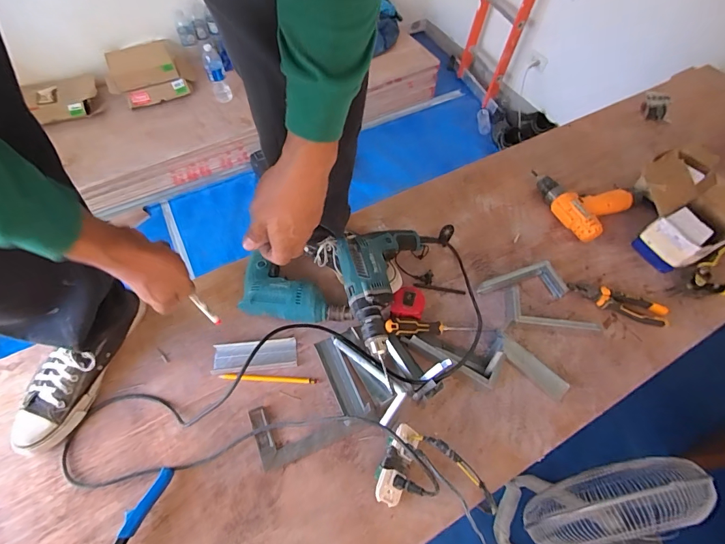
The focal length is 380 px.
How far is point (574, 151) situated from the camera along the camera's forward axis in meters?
1.019

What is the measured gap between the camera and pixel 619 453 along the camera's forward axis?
3.915ft

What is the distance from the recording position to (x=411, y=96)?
2102 millimetres

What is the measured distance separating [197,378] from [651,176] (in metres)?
0.945

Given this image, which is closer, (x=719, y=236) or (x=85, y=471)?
(x=85, y=471)

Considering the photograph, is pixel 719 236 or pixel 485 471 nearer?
pixel 485 471

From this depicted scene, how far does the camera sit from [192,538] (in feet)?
1.777

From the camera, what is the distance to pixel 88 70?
1656mm

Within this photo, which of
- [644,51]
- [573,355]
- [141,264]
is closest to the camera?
[141,264]

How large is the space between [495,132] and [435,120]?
366 millimetres

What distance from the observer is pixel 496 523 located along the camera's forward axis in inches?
43.68

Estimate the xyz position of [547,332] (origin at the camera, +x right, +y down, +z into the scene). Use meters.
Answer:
(0.348, 0.114, 0.719)

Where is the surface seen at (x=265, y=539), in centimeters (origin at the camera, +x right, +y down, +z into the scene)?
(-14.1, 38.7, 55.4)

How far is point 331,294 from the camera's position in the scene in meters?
0.763

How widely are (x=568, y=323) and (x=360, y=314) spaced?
0.397 metres

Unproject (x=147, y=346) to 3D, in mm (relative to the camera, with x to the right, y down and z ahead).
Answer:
(-391, 134, 692)

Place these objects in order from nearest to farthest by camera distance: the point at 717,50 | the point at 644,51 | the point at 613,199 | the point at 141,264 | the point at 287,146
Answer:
the point at 287,146 → the point at 141,264 → the point at 613,199 → the point at 717,50 → the point at 644,51

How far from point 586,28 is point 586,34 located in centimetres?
2.1

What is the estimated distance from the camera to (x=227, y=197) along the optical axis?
177.8cm

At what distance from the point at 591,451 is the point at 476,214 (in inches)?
34.98

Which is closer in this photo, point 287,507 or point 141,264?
point 141,264

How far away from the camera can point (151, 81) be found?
1684 mm

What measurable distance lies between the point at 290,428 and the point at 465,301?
1.315 ft
